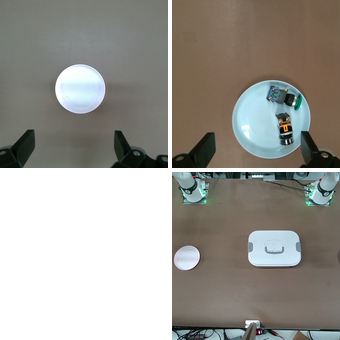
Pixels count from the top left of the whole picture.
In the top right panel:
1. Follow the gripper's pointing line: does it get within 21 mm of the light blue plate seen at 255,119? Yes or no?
No.
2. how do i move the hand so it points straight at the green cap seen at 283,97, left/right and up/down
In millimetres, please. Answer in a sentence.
The sideways and vertical offset from the gripper's axis to the green cap seen at 283,97 is 46 mm to the right and 8 mm up.
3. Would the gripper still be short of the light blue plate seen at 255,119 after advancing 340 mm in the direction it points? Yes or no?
No.
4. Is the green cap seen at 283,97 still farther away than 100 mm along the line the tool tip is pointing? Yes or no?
Yes.
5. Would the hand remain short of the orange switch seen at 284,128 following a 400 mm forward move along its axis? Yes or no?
No.
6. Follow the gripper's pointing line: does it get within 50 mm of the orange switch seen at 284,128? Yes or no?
No.
